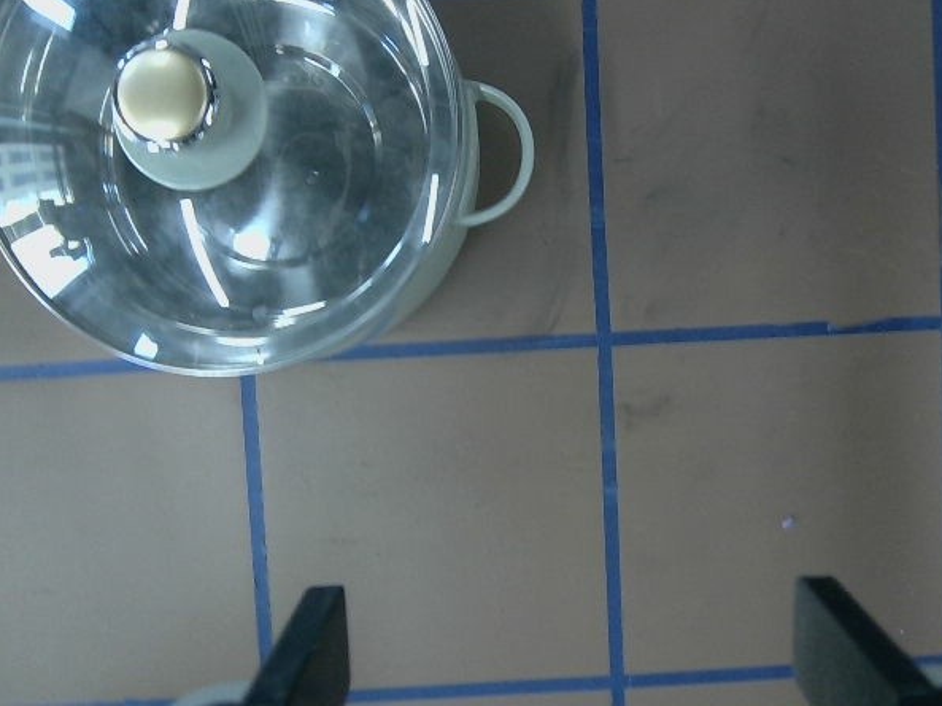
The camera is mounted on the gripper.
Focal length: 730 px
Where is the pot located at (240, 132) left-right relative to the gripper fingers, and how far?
Left 13.0 centimeters.

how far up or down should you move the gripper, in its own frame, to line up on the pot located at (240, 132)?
Up 12.6 centimeters.

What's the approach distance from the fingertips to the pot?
Around 17.1 centimeters.

